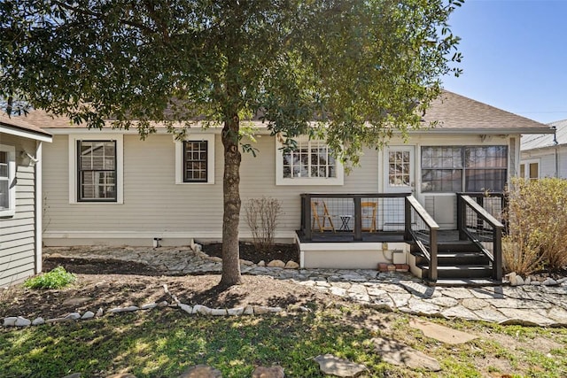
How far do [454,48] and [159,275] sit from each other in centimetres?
622

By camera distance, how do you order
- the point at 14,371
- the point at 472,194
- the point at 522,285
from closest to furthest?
the point at 14,371
the point at 522,285
the point at 472,194

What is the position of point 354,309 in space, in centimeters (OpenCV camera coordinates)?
(102, 172, 448)

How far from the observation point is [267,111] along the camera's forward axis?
12.0 feet

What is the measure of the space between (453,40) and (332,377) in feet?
14.4

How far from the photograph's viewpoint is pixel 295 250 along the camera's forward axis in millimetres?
7840

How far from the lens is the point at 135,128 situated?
8039mm

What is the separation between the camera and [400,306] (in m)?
4.61

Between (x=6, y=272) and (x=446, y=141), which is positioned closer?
(x=6, y=272)

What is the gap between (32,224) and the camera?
5.77m

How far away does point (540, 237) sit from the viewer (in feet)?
19.1

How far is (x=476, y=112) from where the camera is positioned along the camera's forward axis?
8.95 metres

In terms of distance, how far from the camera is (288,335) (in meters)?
3.58

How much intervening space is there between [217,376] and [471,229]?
23.5ft

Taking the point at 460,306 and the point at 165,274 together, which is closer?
the point at 460,306

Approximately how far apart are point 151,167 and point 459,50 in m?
7.34

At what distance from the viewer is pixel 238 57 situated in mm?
4008

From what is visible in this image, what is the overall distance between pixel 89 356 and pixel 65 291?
2.24m

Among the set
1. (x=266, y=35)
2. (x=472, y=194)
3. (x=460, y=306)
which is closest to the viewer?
(x=266, y=35)

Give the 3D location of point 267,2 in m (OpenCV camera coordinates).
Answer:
(-0.20, -2.31, 3.89)

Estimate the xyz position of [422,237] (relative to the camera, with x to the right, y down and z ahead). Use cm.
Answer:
(316, 111, 719)

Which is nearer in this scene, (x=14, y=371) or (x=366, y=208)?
(x=14, y=371)

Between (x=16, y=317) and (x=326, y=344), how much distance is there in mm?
3869
